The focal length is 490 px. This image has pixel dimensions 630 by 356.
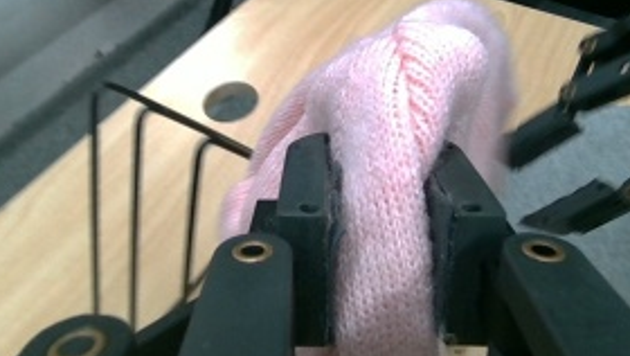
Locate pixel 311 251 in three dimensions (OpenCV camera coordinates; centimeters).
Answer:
(-0.1, 1.1, 7.8)

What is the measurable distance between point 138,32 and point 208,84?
3.778ft

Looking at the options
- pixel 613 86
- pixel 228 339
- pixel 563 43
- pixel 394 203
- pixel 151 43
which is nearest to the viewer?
pixel 228 339

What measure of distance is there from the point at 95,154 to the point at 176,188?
0.08 metres

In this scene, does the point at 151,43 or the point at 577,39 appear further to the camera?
the point at 151,43

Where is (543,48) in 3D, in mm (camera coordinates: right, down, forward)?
(209, -119, 437)

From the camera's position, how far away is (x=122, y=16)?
1.51 metres

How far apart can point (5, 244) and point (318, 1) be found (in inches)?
14.25

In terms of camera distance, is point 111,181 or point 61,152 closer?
point 111,181

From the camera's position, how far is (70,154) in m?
0.41

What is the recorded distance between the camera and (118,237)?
1.188ft

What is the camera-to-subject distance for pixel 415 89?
95 mm

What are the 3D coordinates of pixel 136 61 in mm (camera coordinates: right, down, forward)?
(-510, -332, 1378)

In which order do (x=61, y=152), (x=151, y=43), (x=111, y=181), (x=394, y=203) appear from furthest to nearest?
(x=151, y=43) > (x=61, y=152) > (x=111, y=181) > (x=394, y=203)

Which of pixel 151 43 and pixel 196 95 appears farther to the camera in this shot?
pixel 151 43

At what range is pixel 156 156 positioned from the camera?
1.325 feet

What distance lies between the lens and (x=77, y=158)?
410 mm

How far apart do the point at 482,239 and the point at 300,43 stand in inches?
16.51

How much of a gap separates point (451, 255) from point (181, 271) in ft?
0.96

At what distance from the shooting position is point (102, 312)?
0.33 metres

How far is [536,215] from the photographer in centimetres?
21.8

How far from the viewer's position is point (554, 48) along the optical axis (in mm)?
435
